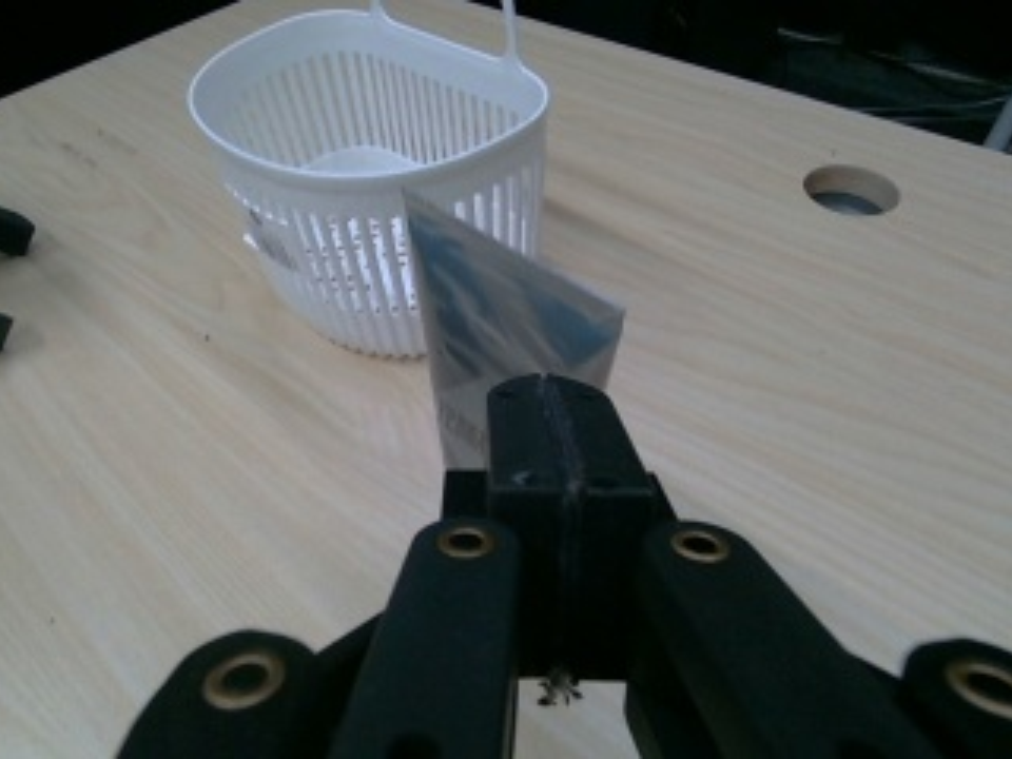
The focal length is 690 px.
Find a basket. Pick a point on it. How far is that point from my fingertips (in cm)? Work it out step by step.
Where the fingertips would meet: pixel (527, 419), depth ≈ 11.2 cm
Basket: pixel (349, 112), depth ≈ 36.6 cm
Ahead = object depth - fingertip depth = 36.6 - 11.2 = 25.4 cm
Right of the fingertips ≈ -7.5 cm
Down from the fingertips ≈ -14.9 cm
Distance = √(ahead² + right² + down²) = √(25.4² + (-7.5)² + (-14.9)²) = 30.4 cm
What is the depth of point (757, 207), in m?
0.38
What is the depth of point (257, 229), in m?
0.29
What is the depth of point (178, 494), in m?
0.28
